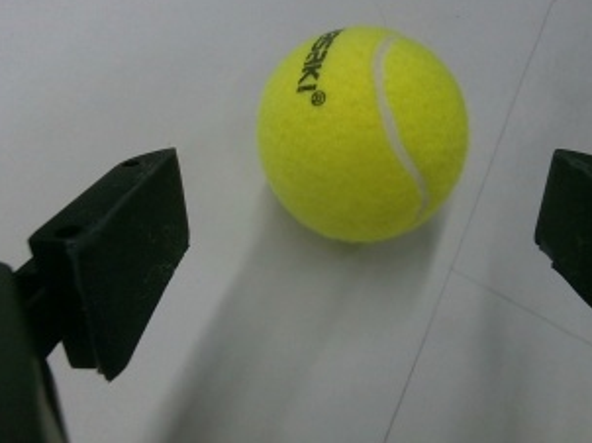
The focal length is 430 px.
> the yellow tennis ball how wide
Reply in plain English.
About 6 cm across.
